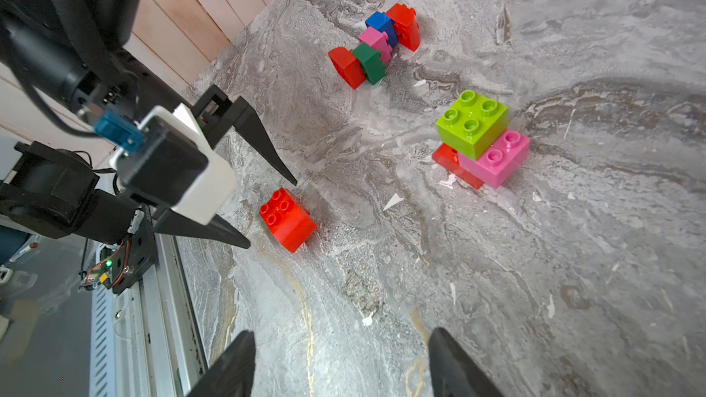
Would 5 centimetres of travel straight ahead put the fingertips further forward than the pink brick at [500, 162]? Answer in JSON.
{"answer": false}
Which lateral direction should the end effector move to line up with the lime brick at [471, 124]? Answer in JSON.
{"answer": "right"}
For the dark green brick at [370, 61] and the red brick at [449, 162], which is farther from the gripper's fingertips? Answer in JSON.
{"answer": "dark green brick"}
